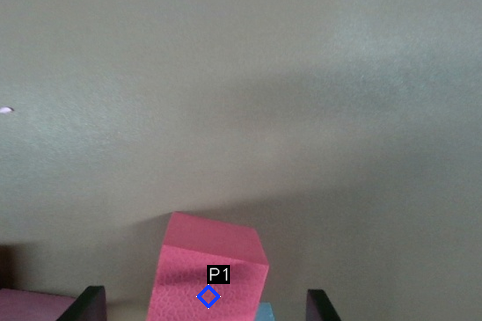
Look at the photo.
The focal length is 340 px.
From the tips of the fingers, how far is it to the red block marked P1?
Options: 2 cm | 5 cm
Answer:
2 cm
